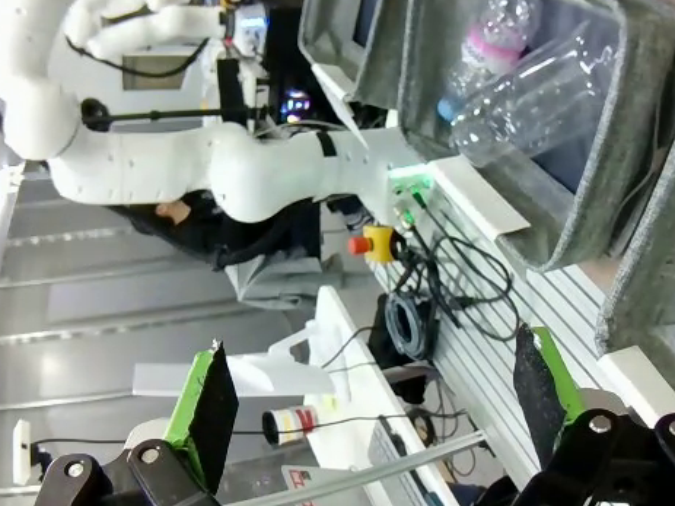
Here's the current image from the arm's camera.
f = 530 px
**Question:** From where this photo was taken, how far away is pixel [75, 480]? Round it. Spell it out.
**Answer:** Three inches.

**Question:** What depth does the camera see pixel [212, 394] at? Round it. Spell it out.
**Answer:** Five inches.

**Question:** Distance between pixel [308, 236] and pixel [75, 480] please
Round it. Spell it out.
**Answer:** Ninety-nine inches.

**Question:** Which is farther out, pixel [308, 236] or pixel [18, 465]?
**Answer:** Pixel [308, 236].

**Question:** Range to pixel [145, 188]? Round it. Spell it out.
**Answer:** Thirty-one inches.

**Question:** What's the distance from my viewpoint to pixel [223, 31]? Round it. Spell it out.
**Answer:** Seventy inches.

**Question:** How much distance separates the camera from pixel [268, 24]? Round it. Spell it out.
**Answer:** Sixty-eight inches.

